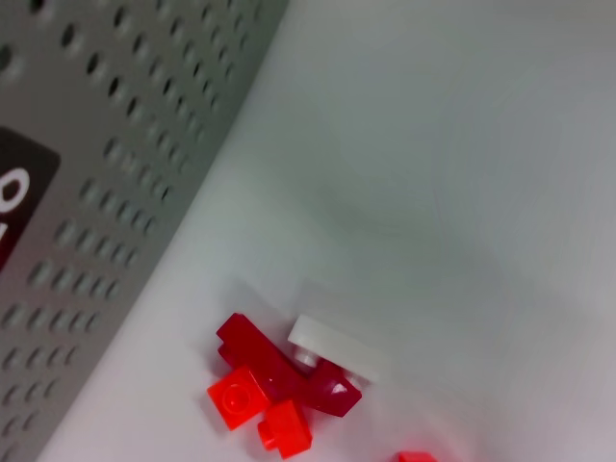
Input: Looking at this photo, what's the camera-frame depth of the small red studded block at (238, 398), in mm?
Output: 184 mm from the camera.
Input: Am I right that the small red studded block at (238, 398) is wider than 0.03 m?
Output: no
